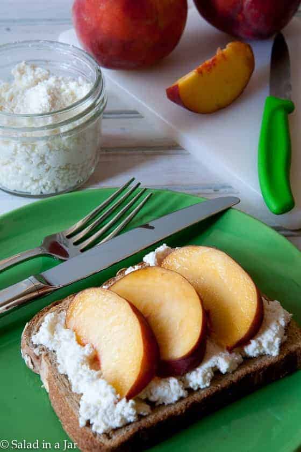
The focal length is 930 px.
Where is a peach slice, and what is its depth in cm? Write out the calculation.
Pixel: (169, 316)
Edge pixels: (143, 268), (195, 366)
Span in pixels = √((195 − 143)² + (366 − 268)²) = 111 px
Physical span ≈ 5.1 cm
Depth = focal length × physical span ÷ span in pixels = 930 × 5.1 ÷ 111 = 42.7 cm
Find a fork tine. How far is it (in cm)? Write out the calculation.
Pixel: (96, 210)
Edge pixels: (65, 235), (134, 178)
Span in pixels = √((134 − 65)² + (235 − 178)²) = 89 px
Physical span ≈ 5.0 cm
Depth = focal length × physical span ÷ span in pixels = 930 × 5.0 ÷ 89 = 52.2 cm
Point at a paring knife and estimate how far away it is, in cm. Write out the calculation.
Pixel: (277, 133)
Edge pixels: (276, 213), (280, 33)
Span in pixels = √((280 − 276)² + (213 − 33)²) = 180 px
Physical span ≈ 11.2 cm
Depth = focal length × physical span ÷ span in pixels = 930 × 11.2 ÷ 180 = 57.9 cm
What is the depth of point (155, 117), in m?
0.625
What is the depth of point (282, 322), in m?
0.448
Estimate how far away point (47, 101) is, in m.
0.546
